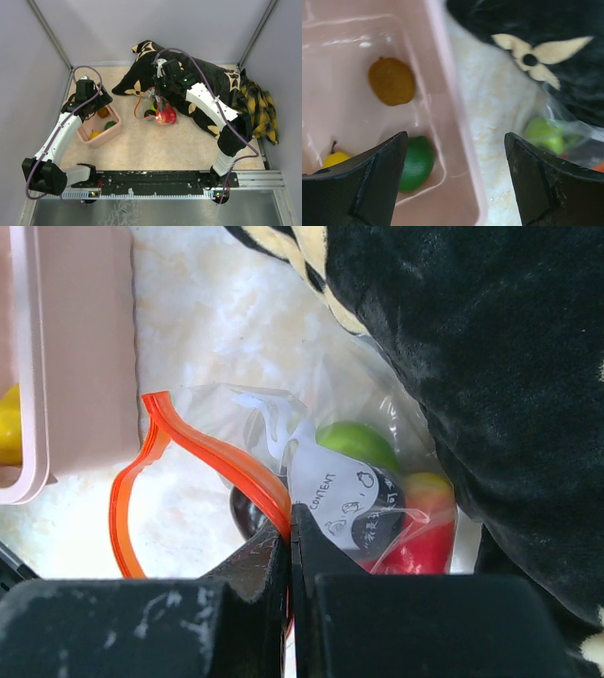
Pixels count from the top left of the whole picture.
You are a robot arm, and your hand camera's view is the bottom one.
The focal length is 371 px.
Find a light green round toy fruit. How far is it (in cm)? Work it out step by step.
Pixel: (357, 444)
Endpoints: (322, 427), (394, 454)
Size in the image = √((394 - 322)² + (454 - 427)²) = 77 px
Physical size ≈ 6.3 cm
Depth = focal length · physical size / size in the image = 371 · 6.3 / 77 = 30.4 cm
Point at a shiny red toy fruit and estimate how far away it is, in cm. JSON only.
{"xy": [425, 550], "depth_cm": 25.7}
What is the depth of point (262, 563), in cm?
8.4
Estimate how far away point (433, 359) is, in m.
0.20
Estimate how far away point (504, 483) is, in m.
0.20
